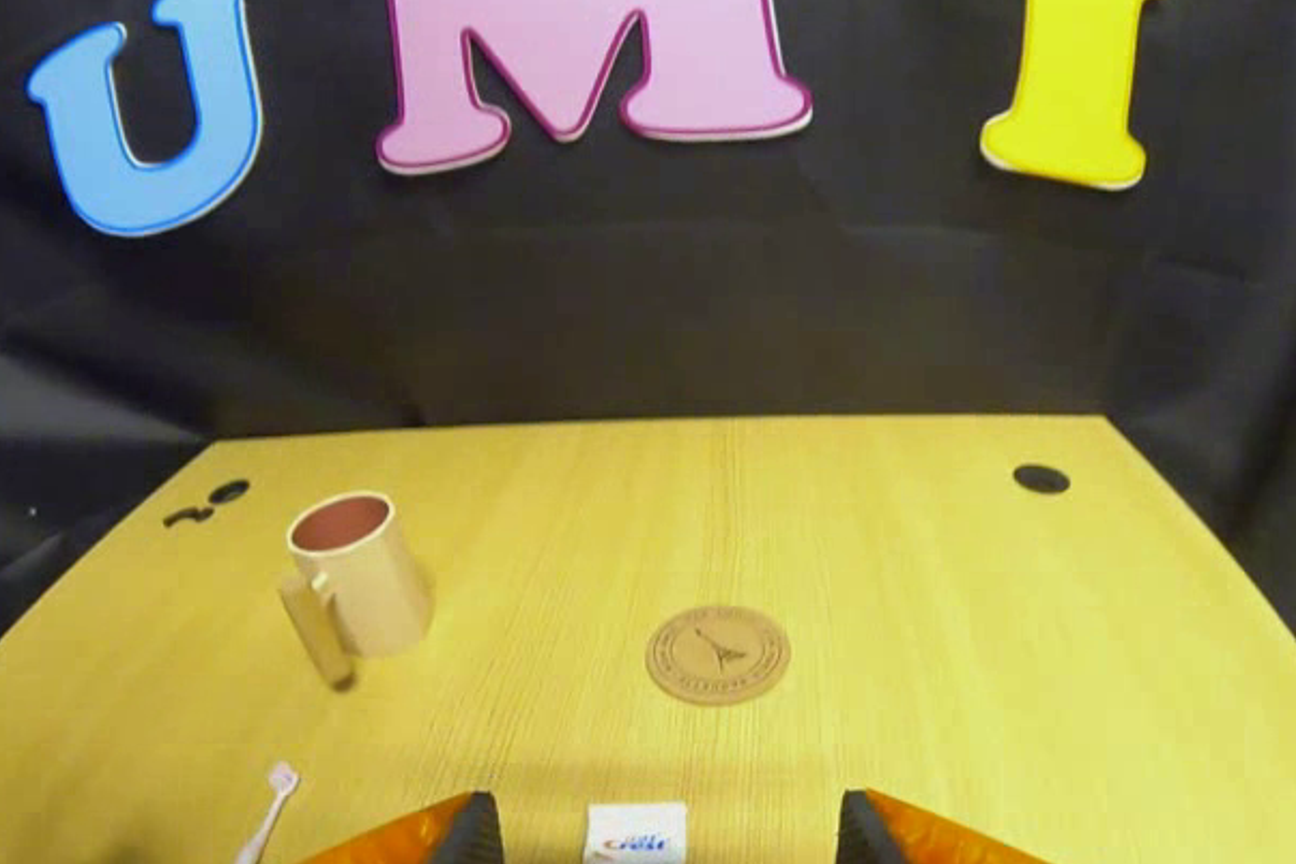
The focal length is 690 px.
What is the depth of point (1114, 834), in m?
0.259
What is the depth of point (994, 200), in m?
0.500
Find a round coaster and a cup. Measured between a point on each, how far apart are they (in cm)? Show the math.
Round coaster: at (721, 650), depth ≈ 41.7 cm
Cup: at (360, 596), depth ≈ 40.4 cm
Gap across the image ≈ 22.9 cm
Depth gap = 41.7 - 40.4 = 1.3 cm
Total distance = √(gap across the image² + depth gap²) = √(22.9² + 1.3²) = 22.9 cm
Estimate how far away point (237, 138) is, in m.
0.464
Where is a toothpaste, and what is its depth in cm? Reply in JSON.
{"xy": [635, 832], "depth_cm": 27.6}
